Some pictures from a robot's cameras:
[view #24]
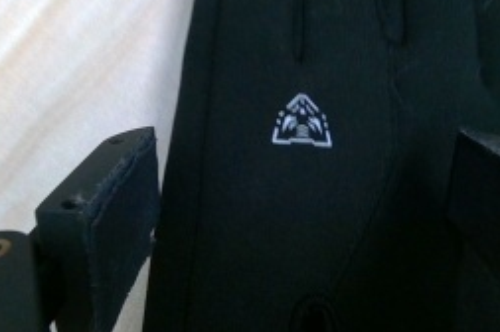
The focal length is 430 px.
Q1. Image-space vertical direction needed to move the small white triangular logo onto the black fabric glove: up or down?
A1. Up

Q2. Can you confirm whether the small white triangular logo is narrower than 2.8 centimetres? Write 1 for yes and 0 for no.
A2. 1

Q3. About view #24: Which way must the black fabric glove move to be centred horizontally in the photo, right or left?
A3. Left

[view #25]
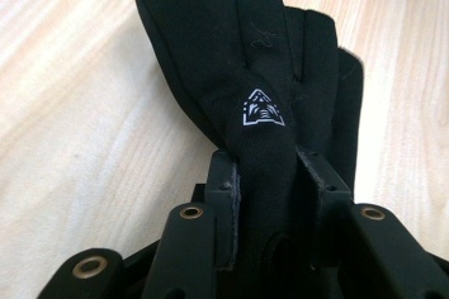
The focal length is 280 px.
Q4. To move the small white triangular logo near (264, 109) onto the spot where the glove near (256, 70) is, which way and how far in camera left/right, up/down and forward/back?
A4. Left by 0.2 centimetres, up by 1.9 centimetres and forward by 1.8 centimetres

